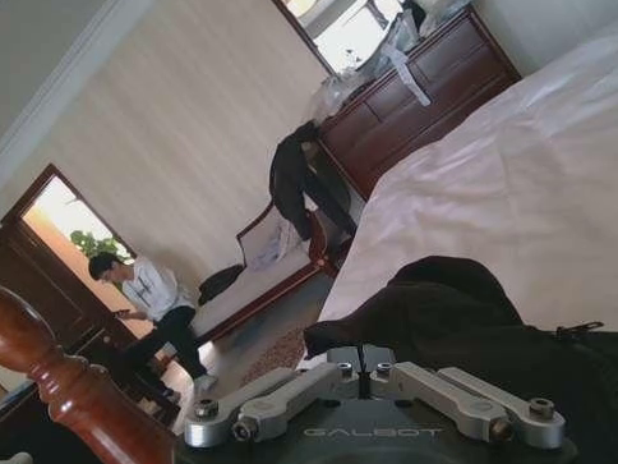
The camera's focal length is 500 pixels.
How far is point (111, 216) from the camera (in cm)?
437.6
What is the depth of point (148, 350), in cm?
371.6
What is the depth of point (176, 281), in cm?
390.8
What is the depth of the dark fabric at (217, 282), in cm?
421.0
